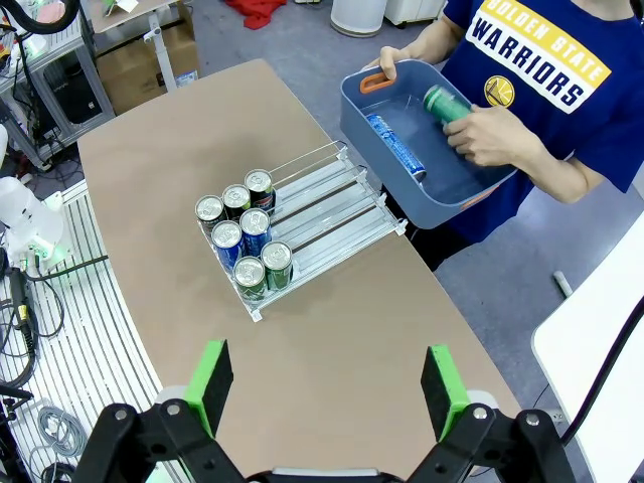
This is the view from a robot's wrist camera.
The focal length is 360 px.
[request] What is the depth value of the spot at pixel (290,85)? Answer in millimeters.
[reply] 2098 mm
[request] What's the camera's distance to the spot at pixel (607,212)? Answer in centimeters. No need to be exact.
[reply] 205 cm
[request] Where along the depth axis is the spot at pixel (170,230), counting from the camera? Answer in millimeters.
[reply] 740 mm
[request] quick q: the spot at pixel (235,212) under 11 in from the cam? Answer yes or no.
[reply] no
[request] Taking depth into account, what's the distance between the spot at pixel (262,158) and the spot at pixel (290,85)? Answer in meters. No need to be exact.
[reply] 1.50 m
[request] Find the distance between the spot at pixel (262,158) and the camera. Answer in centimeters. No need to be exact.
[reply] 83 cm
